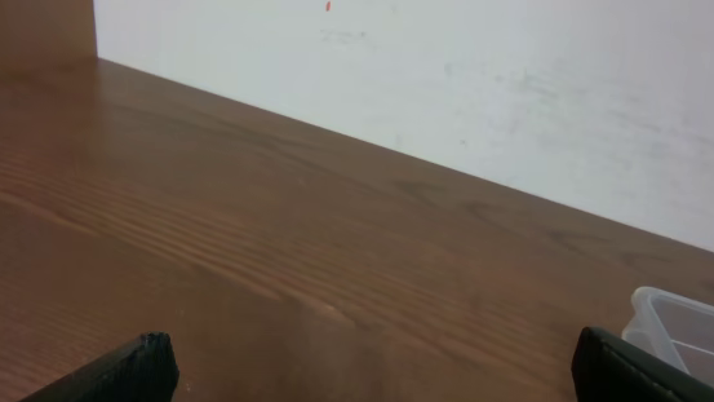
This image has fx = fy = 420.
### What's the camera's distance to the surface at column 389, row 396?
0.276 m

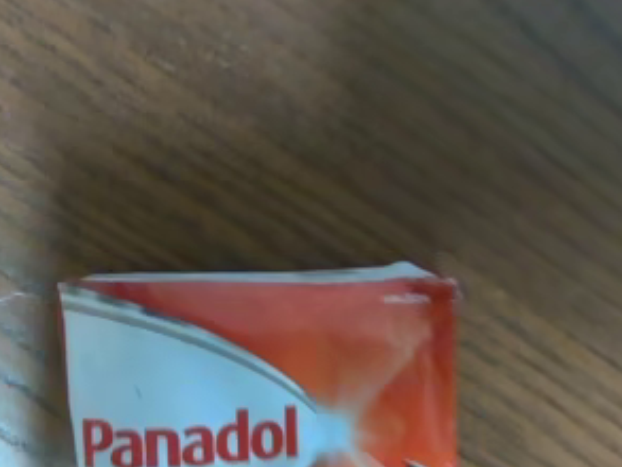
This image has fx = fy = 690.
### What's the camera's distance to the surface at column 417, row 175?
0.161 m

